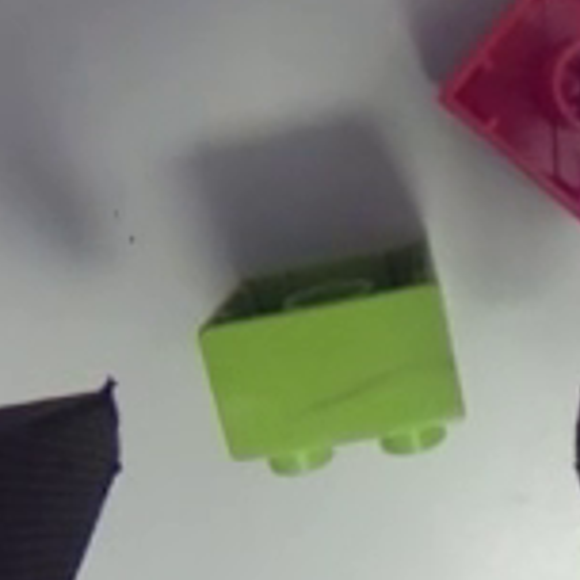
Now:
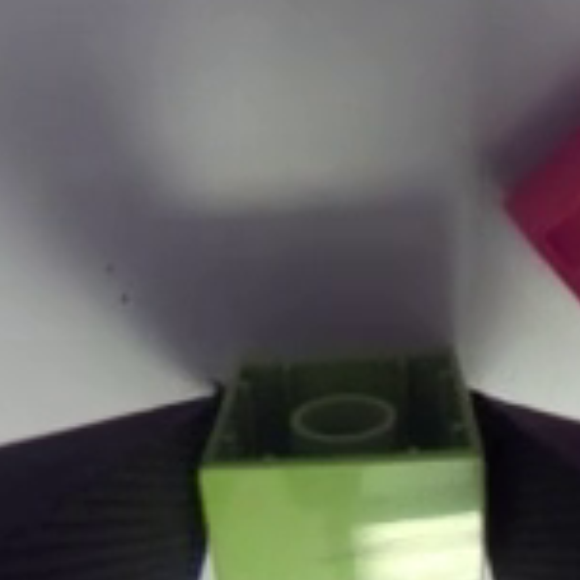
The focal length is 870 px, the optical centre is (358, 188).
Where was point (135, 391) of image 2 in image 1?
[152, 320]
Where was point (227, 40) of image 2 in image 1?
[188, 5]
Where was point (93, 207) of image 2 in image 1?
[96, 164]
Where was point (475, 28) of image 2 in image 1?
out of view
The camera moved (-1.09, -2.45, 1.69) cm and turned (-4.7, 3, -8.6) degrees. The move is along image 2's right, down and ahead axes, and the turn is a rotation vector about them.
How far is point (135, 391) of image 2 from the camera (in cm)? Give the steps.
In image 1: (152, 320)
Lens distortion: too large to triangulate
Depth ~ 12.1 cm
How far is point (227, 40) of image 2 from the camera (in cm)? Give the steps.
In image 1: (188, 5)
Lens distortion: too large to triangulate
Depth ~ 11.2 cm
